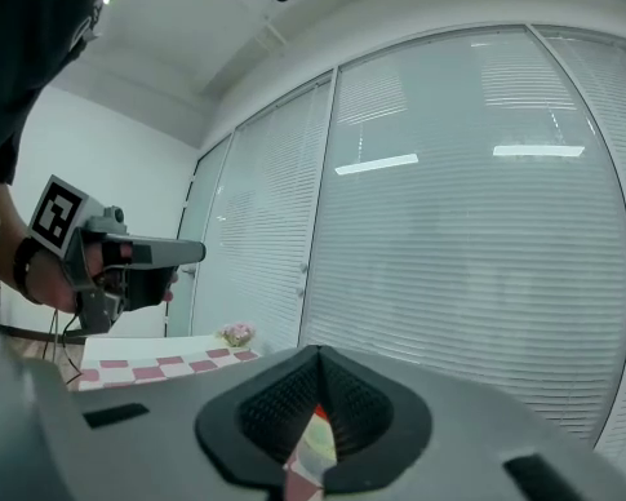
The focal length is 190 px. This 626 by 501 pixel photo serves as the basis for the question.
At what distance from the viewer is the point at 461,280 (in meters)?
0.450

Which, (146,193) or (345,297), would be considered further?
(146,193)

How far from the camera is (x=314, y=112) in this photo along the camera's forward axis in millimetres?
945

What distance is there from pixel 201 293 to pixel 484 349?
5.420 feet

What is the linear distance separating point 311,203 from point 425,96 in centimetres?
64.5

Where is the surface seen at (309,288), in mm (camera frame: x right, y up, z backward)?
(-16, -151, -761)

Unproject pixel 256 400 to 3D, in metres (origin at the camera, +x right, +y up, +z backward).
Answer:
(-0.022, -0.057, -0.062)

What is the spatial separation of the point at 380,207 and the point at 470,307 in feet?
1.363

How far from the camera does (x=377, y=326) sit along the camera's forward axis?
0.573 m

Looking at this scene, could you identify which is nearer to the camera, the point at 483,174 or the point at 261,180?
the point at 483,174

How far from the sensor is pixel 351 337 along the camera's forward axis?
618 millimetres

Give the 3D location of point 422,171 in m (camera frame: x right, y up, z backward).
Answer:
(0.358, 0.261, -0.561)

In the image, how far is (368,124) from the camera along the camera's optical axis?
2.348 feet

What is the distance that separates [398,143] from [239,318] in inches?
44.69

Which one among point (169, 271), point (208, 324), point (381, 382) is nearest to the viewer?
point (381, 382)

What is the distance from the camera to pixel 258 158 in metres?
1.205

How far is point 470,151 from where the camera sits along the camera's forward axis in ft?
1.545

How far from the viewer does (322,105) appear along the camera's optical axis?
92.2 cm

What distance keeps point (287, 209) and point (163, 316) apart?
7.405 feet

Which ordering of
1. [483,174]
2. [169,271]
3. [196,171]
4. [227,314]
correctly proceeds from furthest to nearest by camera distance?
[196,171]
[227,314]
[483,174]
[169,271]

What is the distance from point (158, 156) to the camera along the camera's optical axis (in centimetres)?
185.6

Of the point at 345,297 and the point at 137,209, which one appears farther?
the point at 137,209

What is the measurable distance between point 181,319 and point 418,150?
2.210 metres
